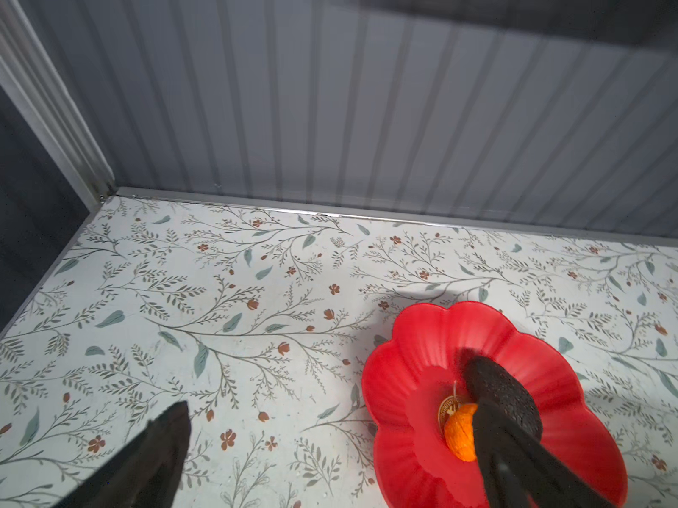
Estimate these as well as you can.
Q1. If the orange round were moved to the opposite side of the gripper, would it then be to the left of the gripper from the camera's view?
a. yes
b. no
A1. a

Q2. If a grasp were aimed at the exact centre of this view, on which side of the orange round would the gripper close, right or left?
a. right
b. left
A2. b

